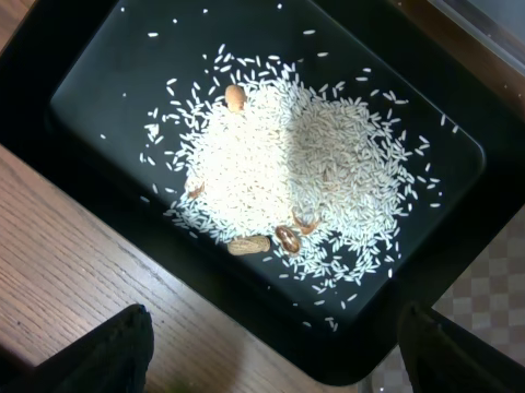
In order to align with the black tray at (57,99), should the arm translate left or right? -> Left
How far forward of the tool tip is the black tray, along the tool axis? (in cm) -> ~15.9 centimetres
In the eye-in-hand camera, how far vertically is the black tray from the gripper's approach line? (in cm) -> 2.9 centimetres up
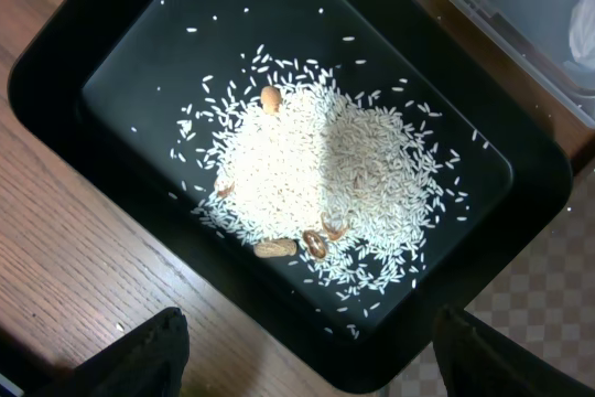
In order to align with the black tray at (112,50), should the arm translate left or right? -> Left
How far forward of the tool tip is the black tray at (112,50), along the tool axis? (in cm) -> ~16.7 centimetres
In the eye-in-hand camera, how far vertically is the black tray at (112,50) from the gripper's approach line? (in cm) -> 5.8 centimetres up
